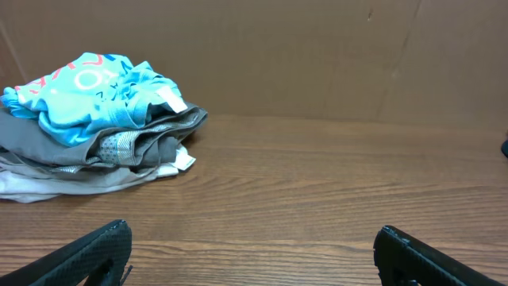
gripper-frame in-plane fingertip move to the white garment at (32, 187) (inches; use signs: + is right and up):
[-10.9, -4.6]
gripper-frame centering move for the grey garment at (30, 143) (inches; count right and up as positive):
[-10.6, -2.4]
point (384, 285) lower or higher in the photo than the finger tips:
lower
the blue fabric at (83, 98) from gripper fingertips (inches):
13.5
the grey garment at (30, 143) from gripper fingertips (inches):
13.5
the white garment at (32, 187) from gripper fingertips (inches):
14.0
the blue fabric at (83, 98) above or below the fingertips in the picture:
above
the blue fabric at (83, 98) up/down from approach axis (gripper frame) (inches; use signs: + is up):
-0.9
